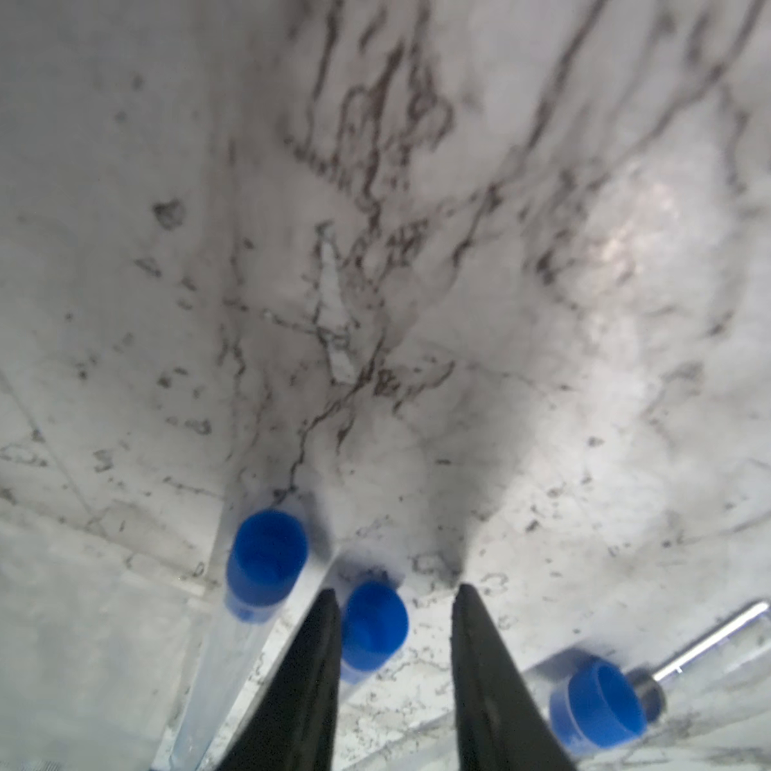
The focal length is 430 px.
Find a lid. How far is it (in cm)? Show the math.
Position in the image: (606, 705)
Endpoints: (574, 718), (634, 690)
Apparent size = sqrt((634 - 574)**2 + (718 - 690)**2) = 66 px
True size ~ 1.7 cm
Depth = focal length * true size / apparent size = 430 * 1.7 / 66 = 11.1 cm
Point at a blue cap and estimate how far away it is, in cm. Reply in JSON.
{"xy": [374, 617], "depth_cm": 9.9}
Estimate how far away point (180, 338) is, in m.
0.07
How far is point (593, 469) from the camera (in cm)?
7.8
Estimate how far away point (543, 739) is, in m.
0.06
